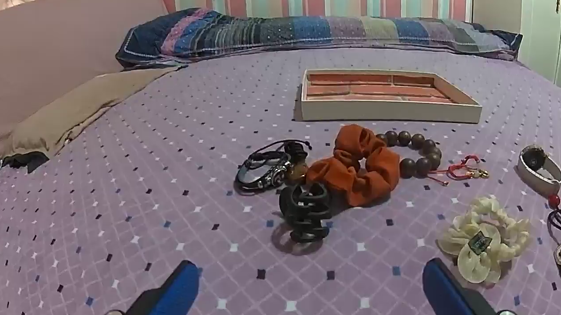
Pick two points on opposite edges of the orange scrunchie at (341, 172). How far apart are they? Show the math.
Real size: about 7.2 cm
Edges: (333, 151), (387, 194)
Apparent size = sqrt((387 - 333)^2 + (194 - 151)^2) = 69 px
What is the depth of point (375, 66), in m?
0.780
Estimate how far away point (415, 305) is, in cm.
17.5
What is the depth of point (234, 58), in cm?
103.8
